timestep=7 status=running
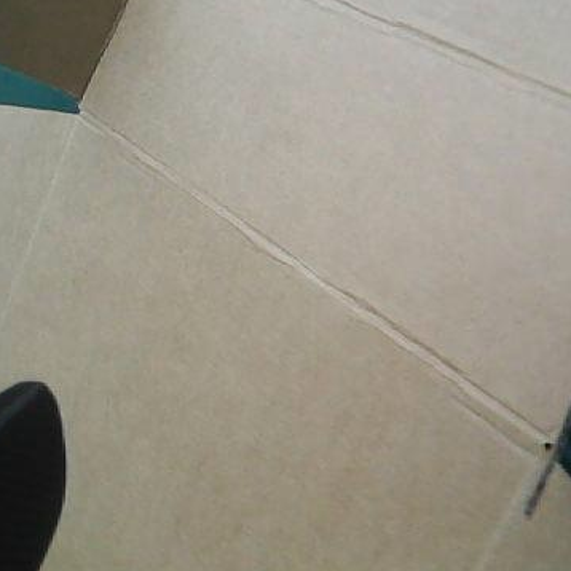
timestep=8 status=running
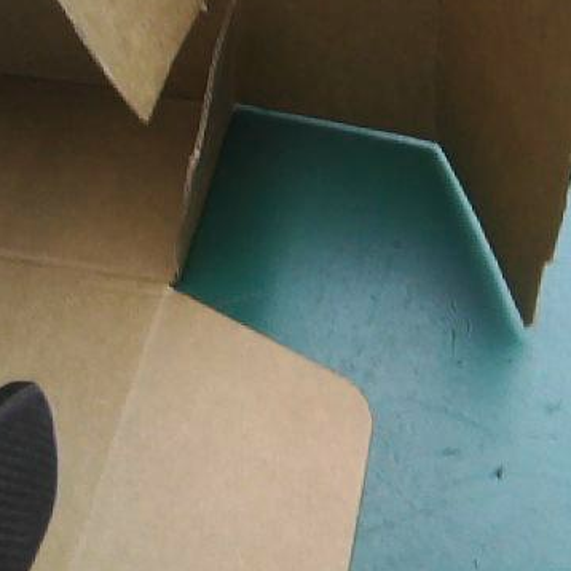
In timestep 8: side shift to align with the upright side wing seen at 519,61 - right: 48 mm
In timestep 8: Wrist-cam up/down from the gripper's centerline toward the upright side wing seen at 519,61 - up
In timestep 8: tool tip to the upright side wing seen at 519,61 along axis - 122 mm
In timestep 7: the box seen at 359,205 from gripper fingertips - 177 mm
